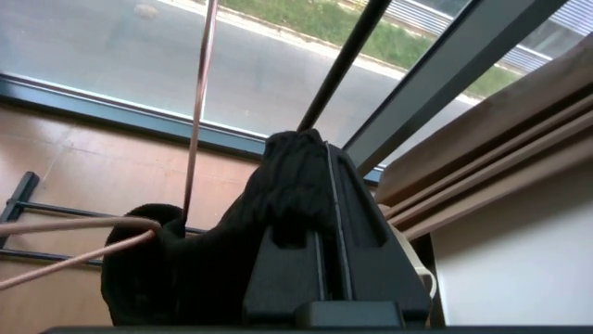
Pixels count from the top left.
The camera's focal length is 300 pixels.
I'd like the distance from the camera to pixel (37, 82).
118.8 cm

